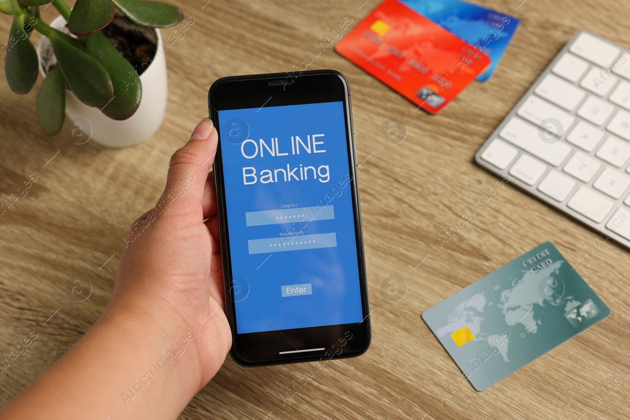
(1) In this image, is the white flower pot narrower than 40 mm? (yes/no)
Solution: No.
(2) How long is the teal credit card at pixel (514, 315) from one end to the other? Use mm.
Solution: About 85 mm.
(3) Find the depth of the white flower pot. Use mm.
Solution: About 333 mm.
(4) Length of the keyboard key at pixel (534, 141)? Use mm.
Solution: About 39 mm.
